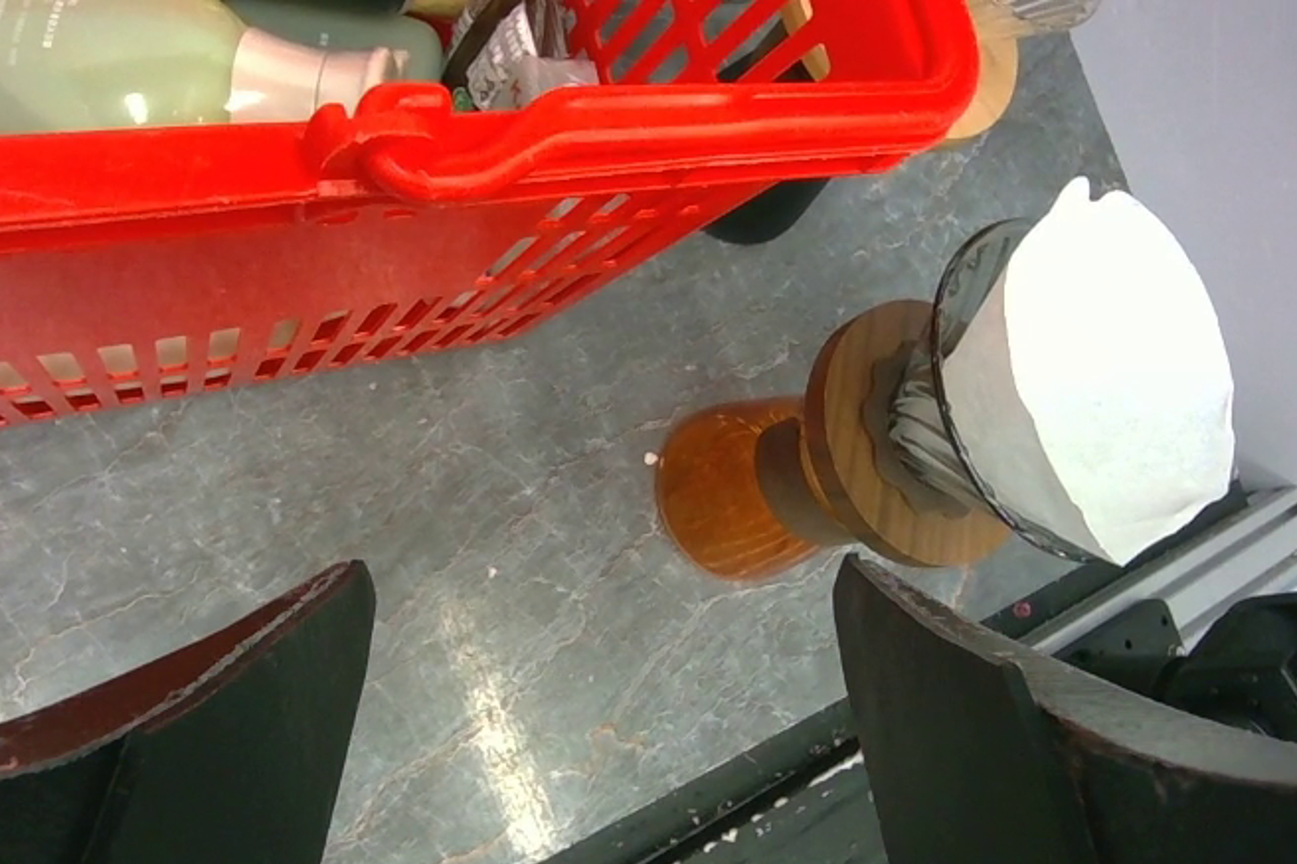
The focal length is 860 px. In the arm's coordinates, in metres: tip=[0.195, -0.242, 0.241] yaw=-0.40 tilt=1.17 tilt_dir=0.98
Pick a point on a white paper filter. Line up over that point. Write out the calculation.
White paper filter: at (1120, 376)
Where the gripper would land: (382, 645)
Offset right in the image ≈ 0.166 m
Offset up in the image ≈ 0.068 m
Image right, in the arm's axes = (cos(yaw), sin(yaw)) = (cos(-0.40), sin(-0.40)) = (0.921, -0.389)
Image up, in the arm's axes = (-sin(yaw), cos(yaw)) = (0.389, 0.921)
Move = offset right * image right + offset up * image up = 0.166 * (0.921, -0.389) + 0.068 * (0.389, 0.921) = (0.179, -0.002) m
New position = tip + move = (0.195, -0.242) + (0.179, -0.002) = (0.374, -0.244) m
Distance to move = sqrt(0.179^2 + (-0.002)^2) = 0.179 m
Already lined up (within 0.02 m)? 0.179 >= 0.02, so no
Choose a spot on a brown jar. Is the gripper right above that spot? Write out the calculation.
Brown jar: at (720, 518)
Where the gripper would land: (382, 645)
Offset right in the image ≈ 0.139 m
Offset up in the image ≈ 0.057 m
Image right, in the arm's axes = (cos(yaw), sin(yaw)) = (cos(-0.40), sin(-0.40)) = (0.921, -0.389)
Image up, in the arm's axes = (-sin(yaw), cos(yaw)) = (0.389, 0.921)
Move = offset right * image right + offset up * image up = 0.139 * (0.921, -0.389) + 0.057 * (0.389, 0.921) = (0.150, -0.002) m
New position = tip + move = (0.195, -0.242) + (0.150, -0.002) = (0.345, -0.244) m
Distance to move = sqrt(0.150^2 + (-0.002)^2) = 0.150 m
Lined up (within 0.02 m)? 0.150 >= 0.02, so no
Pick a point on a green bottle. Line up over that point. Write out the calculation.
Green bottle: at (20, 60)
Where the gripper would land: (382, 645)
Offset right in the image ≈ -0.127 m
Offset up in the image ≈ 0.149 m
Image right, in the arm's axes = (cos(yaw), sin(yaw)) = (cos(-0.40), sin(-0.40)) = (0.921, -0.389)
Image up, in the arm's axes = (-sin(yaw), cos(yaw)) = (0.389, 0.921)
Move = offset right * image right + offset up * image up = -0.127 * (0.921, -0.389) + 0.149 * (0.389, 0.921) = (-0.059, 0.187) m
New position = tip + move = (0.195, -0.242) + (-0.059, 0.187) = (0.136, -0.055) m
Distance to move = sqrt((-0.059)^2 + 0.187^2) = 0.196 m
Already lined up (within 0.02 m)? 0.196 >= 0.02, so no
